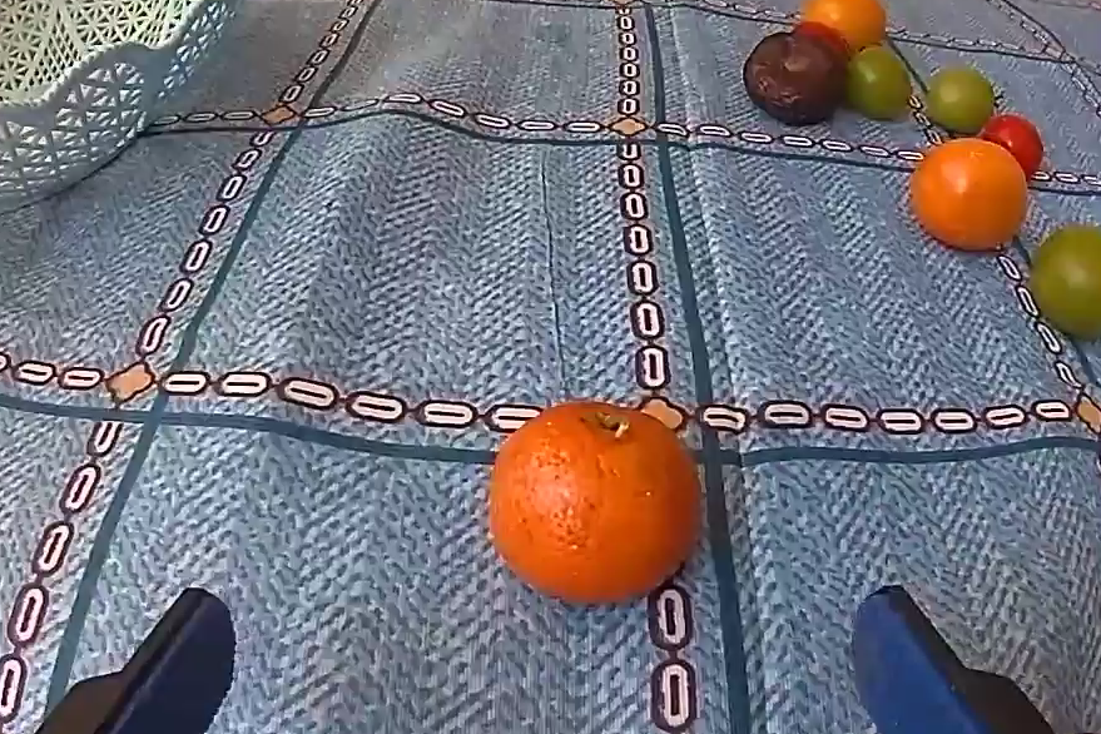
To centre the dark brown fruit at pixel (792,72) in view, should the wrist camera pan left or right? Right
A tight bounding box around the dark brown fruit at pixel (792,72) must grow to also include the orange at pixel (590,485). Which side edge has to be pushed outward, the right or left one? Left
If the picture loses rows of pixels from its bottom, does the orange at pixel (590,485) outlast the dark brown fruit at pixel (792,72)? No
Sorting items by how far they are from the camera, closest first, does the orange at pixel (590,485) come after the dark brown fruit at pixel (792,72)? No
